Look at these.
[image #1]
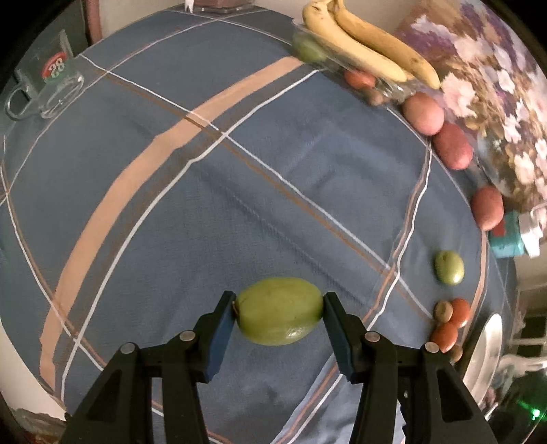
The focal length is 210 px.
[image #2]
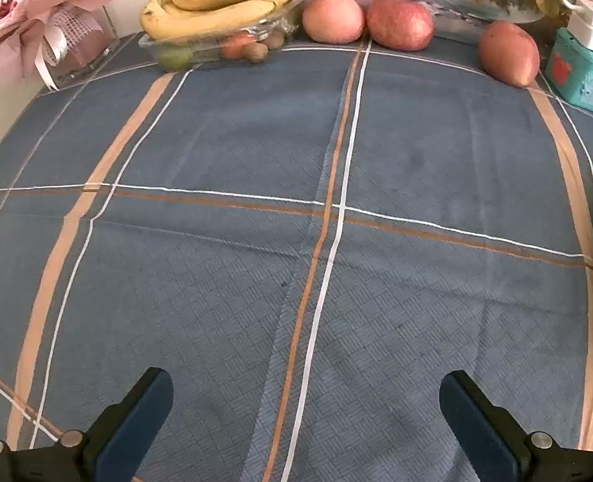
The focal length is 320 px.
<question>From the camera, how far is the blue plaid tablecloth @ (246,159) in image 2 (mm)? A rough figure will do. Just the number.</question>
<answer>249</answer>
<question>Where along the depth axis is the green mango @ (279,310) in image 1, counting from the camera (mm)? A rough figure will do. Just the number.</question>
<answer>100</answer>
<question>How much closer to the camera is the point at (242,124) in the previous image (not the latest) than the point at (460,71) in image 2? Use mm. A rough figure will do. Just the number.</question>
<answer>120</answer>
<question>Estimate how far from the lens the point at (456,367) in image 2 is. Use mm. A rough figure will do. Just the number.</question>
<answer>158</answer>
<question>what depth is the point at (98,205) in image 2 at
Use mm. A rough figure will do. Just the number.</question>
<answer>252</answer>
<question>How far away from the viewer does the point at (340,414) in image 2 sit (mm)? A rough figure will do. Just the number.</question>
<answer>154</answer>
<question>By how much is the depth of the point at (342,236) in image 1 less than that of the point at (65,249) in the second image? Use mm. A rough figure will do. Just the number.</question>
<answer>65</answer>
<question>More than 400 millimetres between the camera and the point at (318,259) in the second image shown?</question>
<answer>no</answer>
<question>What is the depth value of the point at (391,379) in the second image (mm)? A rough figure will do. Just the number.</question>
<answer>160</answer>
